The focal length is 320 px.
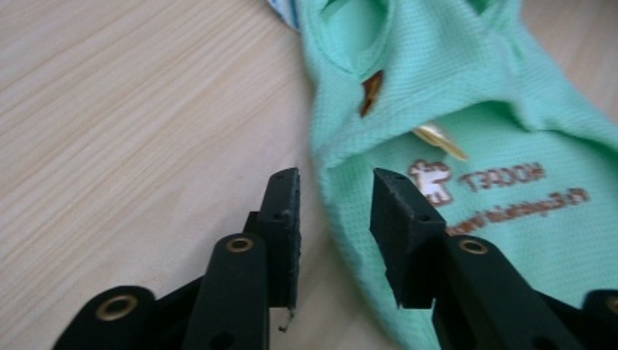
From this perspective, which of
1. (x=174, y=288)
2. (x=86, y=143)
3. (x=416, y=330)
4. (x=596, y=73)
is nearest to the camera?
(x=416, y=330)

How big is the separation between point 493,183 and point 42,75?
0.779 feet

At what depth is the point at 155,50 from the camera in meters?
0.178

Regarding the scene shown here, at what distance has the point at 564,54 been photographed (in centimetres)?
19.0

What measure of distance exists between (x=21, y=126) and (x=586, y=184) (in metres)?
0.280

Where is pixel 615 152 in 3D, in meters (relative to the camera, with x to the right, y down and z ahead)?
(0.152, -0.011, 0.156)

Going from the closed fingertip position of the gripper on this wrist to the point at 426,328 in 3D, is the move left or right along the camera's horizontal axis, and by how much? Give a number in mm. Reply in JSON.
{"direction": "right", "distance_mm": 28}

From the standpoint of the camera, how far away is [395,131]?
12.6 centimetres

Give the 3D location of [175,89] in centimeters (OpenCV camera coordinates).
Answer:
(-7.1, -4.5, 16.8)

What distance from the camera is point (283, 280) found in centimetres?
7.7

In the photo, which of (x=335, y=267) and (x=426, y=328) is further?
(x=335, y=267)

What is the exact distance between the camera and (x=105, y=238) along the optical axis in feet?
0.445

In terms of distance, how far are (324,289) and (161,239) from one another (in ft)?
0.240

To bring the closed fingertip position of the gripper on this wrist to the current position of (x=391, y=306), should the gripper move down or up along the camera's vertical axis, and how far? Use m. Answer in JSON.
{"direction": "down", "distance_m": 0.035}

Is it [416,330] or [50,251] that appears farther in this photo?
[50,251]

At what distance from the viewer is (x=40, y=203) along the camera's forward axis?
0.140 meters

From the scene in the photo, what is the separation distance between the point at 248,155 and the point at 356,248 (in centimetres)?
7.2

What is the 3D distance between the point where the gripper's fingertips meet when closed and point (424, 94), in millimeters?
60

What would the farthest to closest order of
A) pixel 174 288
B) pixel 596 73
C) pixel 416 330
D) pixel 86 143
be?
1. pixel 596 73
2. pixel 86 143
3. pixel 174 288
4. pixel 416 330

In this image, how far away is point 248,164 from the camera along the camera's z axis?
15.2 cm

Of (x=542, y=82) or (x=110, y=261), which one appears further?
(x=542, y=82)

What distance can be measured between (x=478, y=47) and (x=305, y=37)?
87 millimetres

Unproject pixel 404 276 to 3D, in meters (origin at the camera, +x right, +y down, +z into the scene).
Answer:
(0.023, 0.024, 0.077)

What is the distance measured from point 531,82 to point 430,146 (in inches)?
2.68

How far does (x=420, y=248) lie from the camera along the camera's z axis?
74mm

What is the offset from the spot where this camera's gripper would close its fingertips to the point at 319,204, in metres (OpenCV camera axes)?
(-0.005, 0.006, 0.031)

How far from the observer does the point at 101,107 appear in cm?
16.1
